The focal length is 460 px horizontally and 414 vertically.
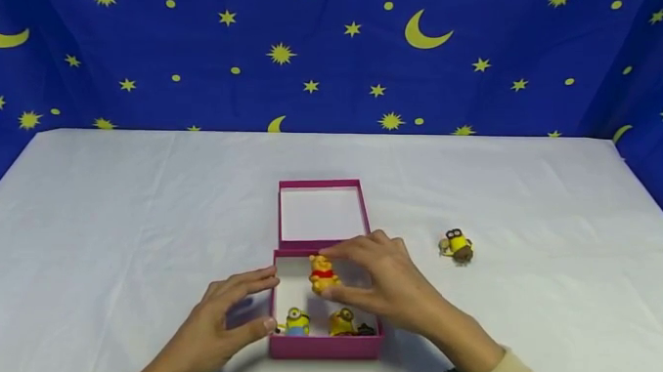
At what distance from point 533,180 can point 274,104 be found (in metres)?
0.44

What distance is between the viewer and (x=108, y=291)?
0.57 m

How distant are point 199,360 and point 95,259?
10.61 inches

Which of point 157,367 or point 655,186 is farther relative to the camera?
point 655,186

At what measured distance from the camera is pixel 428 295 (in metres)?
0.46

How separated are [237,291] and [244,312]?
3.50 inches

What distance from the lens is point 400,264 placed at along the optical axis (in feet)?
1.54

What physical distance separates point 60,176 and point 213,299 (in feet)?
1.38

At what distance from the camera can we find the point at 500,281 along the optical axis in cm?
61.4

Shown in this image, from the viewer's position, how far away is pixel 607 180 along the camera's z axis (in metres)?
0.77

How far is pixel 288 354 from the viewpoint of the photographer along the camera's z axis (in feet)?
1.72

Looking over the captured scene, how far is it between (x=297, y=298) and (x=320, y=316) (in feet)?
0.12

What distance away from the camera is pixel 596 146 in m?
0.83

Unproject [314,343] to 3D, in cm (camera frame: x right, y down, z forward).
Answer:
(-2.0, 18.8, 52.4)

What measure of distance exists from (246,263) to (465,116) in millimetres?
457

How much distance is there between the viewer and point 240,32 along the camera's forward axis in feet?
2.19

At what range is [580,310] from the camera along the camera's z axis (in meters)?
0.59

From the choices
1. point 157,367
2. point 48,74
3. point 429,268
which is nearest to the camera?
point 157,367

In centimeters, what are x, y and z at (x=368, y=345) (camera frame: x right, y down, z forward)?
(3.8, 19.1, 53.2)

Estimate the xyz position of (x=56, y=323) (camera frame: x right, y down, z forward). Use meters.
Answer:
(-0.323, 0.180, 0.537)

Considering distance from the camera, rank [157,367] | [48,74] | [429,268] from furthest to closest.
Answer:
1. [48,74]
2. [429,268]
3. [157,367]

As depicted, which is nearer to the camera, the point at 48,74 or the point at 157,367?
the point at 157,367
